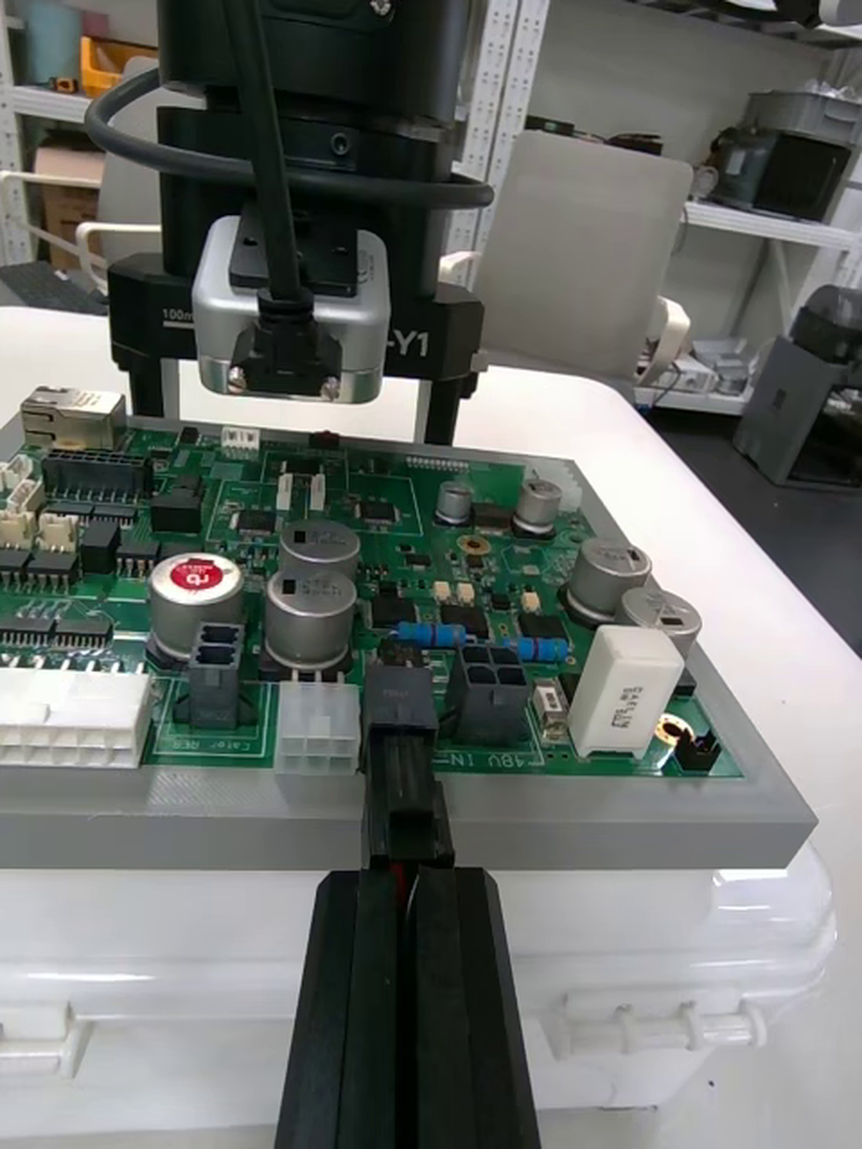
What does the white block measure across? Answer in cm.
1.6 centimeters
Estimate how far the black socket at [399, 693] lies from the white block at [620, 686] in the physical scene. Answer in cm.
3.9 centimeters
